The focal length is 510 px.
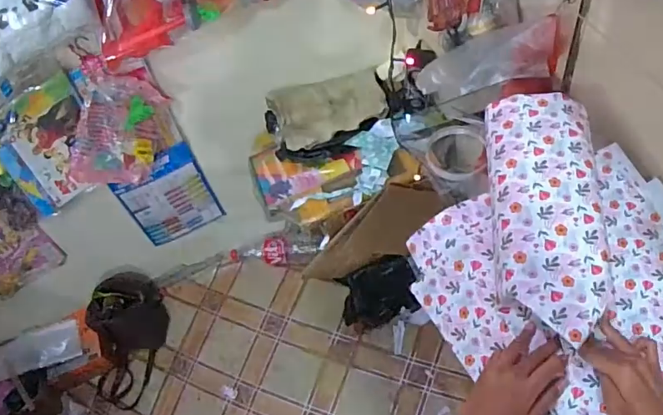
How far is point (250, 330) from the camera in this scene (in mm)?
1624

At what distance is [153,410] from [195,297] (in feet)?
1.337

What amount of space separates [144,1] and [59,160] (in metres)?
0.493

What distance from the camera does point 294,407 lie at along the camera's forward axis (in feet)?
4.755

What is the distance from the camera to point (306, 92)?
1292mm

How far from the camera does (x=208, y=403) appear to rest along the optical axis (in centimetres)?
151.8

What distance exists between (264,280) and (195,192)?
40.9 cm

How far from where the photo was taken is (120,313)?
1.604m

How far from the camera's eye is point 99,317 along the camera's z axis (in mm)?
1588

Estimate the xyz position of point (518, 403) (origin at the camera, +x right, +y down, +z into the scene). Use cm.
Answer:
(17.1, 18.7, 43.7)

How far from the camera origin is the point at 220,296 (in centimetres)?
170.2

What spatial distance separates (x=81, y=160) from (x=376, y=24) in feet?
2.621

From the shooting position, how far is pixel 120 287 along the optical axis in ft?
5.316

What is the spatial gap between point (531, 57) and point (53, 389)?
173.1 cm

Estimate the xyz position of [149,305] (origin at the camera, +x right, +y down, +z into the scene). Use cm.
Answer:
(-63.1, 31.0, 164.3)

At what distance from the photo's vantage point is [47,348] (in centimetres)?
149.8

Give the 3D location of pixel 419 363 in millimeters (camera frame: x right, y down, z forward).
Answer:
(255, 469, 1484)
